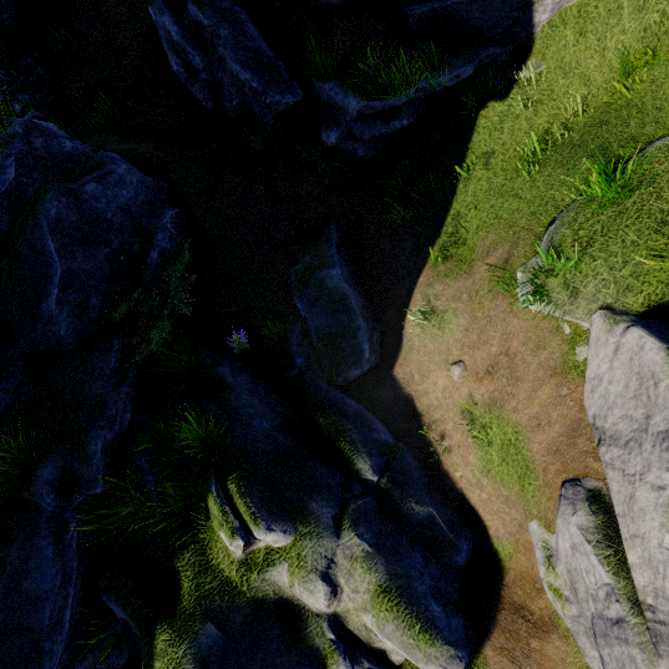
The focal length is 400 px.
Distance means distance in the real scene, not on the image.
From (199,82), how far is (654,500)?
12202mm

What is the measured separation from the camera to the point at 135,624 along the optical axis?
17.7 ft

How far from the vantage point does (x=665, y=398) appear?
363 cm

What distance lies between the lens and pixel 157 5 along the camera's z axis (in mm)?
9281

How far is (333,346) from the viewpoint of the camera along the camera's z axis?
7.96m

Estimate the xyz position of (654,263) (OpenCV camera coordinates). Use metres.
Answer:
(3.61, -0.81, 4.71)

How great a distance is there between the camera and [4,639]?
197 inches

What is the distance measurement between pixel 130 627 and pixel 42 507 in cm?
229

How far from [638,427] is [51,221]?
869cm

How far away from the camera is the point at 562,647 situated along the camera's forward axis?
17.7 ft

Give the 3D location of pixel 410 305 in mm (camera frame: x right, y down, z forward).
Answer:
(1470, -575, 7896)

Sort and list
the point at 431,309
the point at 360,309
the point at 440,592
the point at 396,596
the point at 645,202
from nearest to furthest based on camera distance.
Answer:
the point at 645,202 → the point at 396,596 → the point at 440,592 → the point at 431,309 → the point at 360,309

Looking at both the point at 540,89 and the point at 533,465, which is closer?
the point at 533,465

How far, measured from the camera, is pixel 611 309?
4950 mm

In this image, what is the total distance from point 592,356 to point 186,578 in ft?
20.0

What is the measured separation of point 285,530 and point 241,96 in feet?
32.6

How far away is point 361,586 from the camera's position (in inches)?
227

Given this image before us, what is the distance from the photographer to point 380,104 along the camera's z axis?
7383 mm

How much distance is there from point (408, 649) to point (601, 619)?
250cm

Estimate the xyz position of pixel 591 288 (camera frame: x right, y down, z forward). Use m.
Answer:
(3.17, -0.58, 5.12)

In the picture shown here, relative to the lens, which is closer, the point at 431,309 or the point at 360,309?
the point at 431,309

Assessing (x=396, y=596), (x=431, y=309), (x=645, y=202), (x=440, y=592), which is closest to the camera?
(x=645, y=202)

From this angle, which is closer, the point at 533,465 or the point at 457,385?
the point at 533,465
